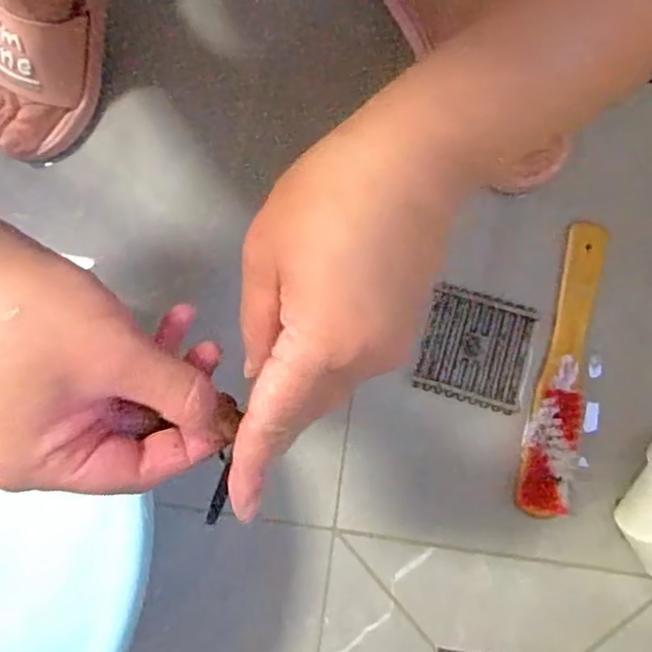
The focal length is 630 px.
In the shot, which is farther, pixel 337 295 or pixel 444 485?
pixel 444 485

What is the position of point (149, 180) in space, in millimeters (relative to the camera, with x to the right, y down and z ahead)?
(-155, -129, 549)

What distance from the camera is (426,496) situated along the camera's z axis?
51.0 centimetres

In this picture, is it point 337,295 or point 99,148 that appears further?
point 99,148

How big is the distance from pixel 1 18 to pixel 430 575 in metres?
0.542

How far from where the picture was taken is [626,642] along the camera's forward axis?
49.2 cm

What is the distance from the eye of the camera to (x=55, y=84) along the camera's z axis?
0.512m

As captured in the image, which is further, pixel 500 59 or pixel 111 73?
pixel 111 73

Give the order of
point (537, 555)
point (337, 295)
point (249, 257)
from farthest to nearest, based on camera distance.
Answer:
point (537, 555), point (249, 257), point (337, 295)

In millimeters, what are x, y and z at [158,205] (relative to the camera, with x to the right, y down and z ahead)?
(-146, -107, 546)

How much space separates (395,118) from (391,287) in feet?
0.187

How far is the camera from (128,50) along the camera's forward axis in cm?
54.4

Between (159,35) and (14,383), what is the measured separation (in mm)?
440

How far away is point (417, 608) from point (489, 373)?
0.191m

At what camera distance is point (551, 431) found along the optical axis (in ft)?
1.584

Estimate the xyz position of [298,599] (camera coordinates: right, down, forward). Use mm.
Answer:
(-20, 213, 506)

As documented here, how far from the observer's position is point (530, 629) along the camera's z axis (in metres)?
0.497

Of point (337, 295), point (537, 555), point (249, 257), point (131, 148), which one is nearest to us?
point (337, 295)

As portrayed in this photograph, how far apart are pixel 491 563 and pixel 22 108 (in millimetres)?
532

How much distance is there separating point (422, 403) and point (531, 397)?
0.088 meters

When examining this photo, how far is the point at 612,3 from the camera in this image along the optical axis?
0.617ft

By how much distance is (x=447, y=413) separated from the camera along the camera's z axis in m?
0.514

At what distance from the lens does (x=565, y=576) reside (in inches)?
19.51
